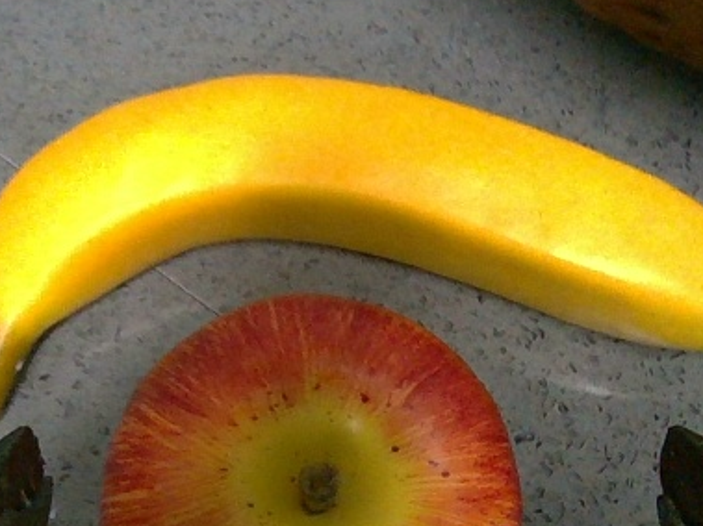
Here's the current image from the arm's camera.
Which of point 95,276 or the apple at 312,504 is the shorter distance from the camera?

apple at 312,504

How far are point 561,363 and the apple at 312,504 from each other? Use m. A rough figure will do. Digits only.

0.10

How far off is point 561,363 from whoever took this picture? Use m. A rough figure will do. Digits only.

0.19

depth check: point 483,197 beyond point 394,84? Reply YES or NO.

NO

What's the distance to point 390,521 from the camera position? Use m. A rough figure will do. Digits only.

0.10

